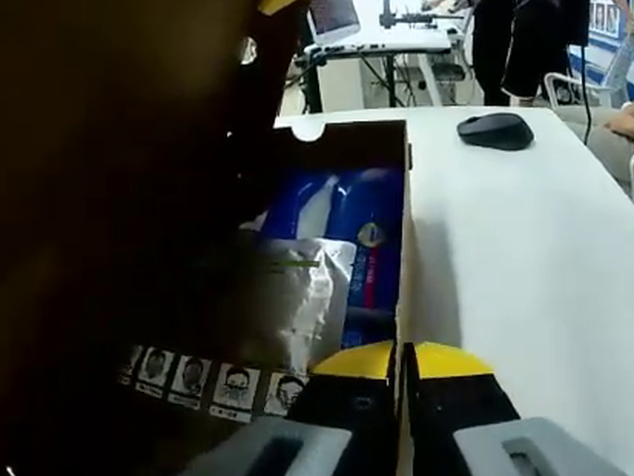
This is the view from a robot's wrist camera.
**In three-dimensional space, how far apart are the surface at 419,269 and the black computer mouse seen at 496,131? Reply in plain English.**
Around 22.5 centimeters, point to point.

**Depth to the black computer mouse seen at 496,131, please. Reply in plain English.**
Roughly 32.3 centimeters.

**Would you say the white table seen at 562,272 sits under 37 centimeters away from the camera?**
Yes

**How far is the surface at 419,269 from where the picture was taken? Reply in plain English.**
Estimated at 22.2 centimeters.

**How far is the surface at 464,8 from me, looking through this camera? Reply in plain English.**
133.3 centimeters.

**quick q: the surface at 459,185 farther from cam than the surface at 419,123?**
No

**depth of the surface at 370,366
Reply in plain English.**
Approximately 9.3 centimeters.

